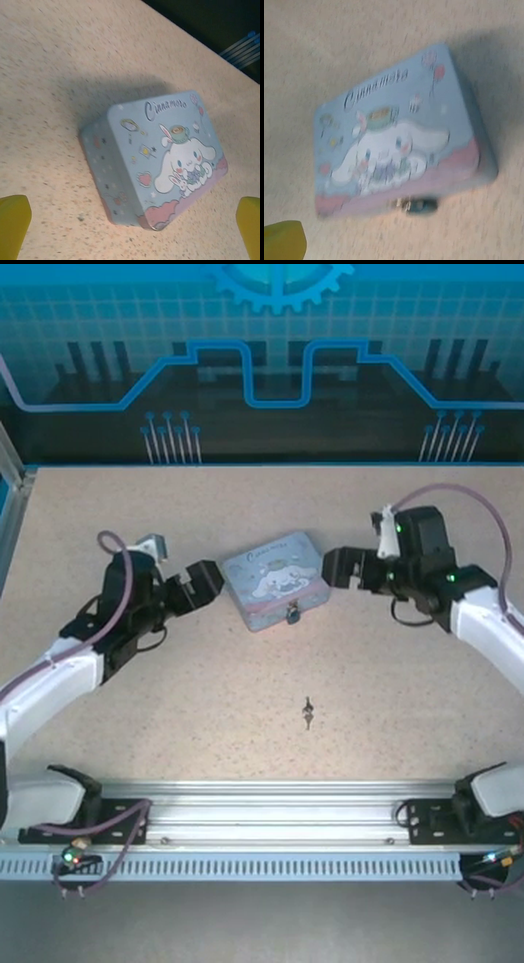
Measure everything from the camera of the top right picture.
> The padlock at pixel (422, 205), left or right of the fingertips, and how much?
The horizontal offset in the image from the tool tip to the padlock at pixel (422, 205) is 0.5 cm left.
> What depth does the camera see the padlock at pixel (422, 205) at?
Relative to the camera, the padlock at pixel (422, 205) sits at a depth of 25.0 cm.
